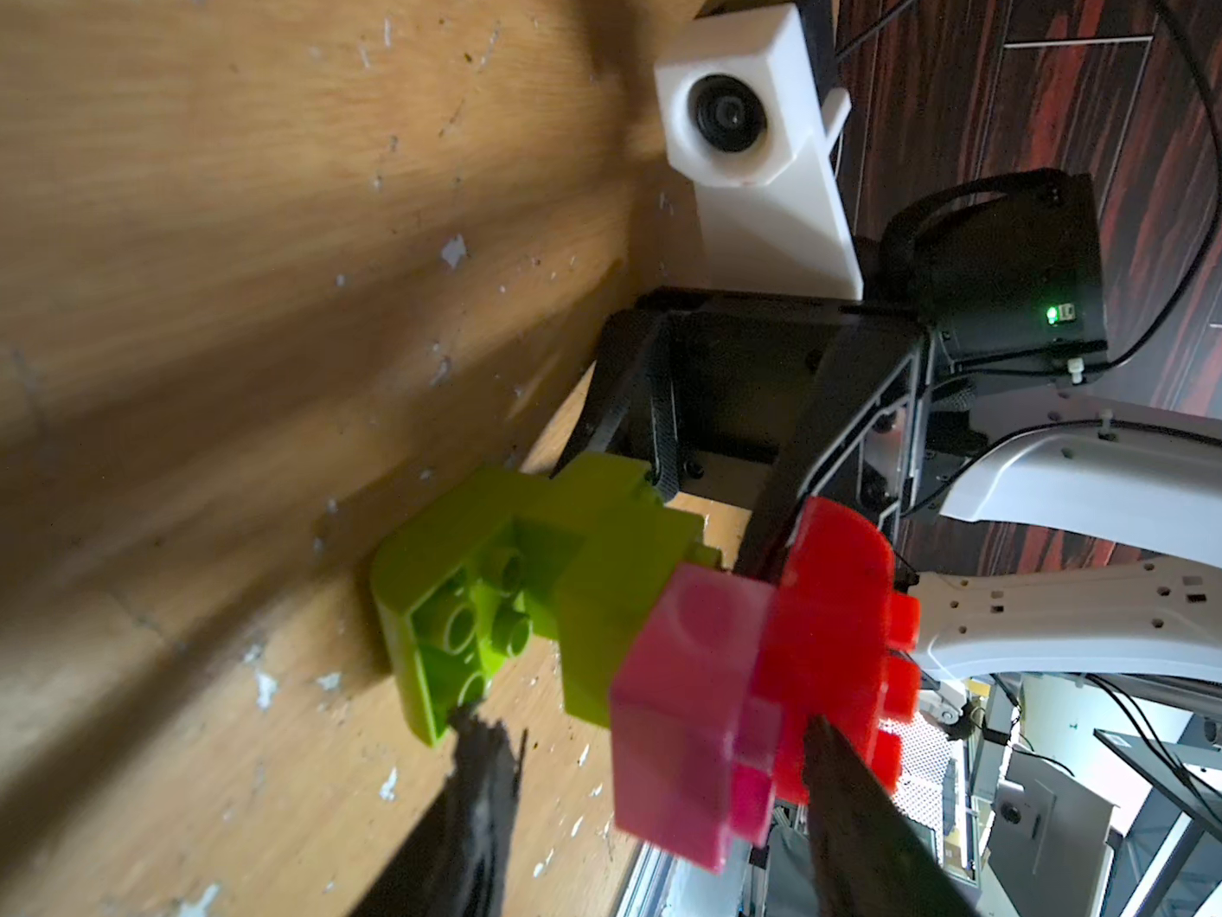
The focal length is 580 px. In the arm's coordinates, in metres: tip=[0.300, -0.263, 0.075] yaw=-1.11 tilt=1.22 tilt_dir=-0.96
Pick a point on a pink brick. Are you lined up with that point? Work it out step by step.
Pink brick: pixel (688, 687)
Where the gripper would land if it went straight down: (650, 753)
Error right in the picture ~ 0.001 m
Error up in the picture ~ 0.013 m
Picture right, in the arm's axes = (cos(yaw), sin(yaw)) = (cos(-1.11), sin(-1.11)) = (0.445, -0.896)
Picture up, in the arm's axes = (-sin(yaw), cos(yaw)) = (0.896, 0.445)
Move = error right * picture right + error up * picture up = 0.001 * (0.445, -0.896) + 0.013 * (0.896, 0.445) = (0.012, 0.005) m
Goal = tip + move = (0.300, -0.263) + (0.012, 0.005) = (0.312, -0.258) m
Distance to move = sqrt(0.012**2 + 0.005**2) = 0.013 m
Lined up (within 0.02 m)? 0.013 < 0.02, so yes
